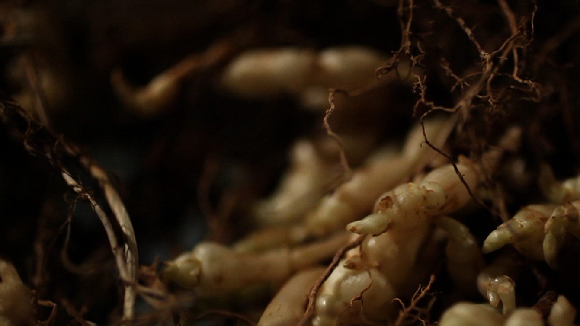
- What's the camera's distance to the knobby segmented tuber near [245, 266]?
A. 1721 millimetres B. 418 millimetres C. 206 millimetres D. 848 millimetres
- C. 206 millimetres
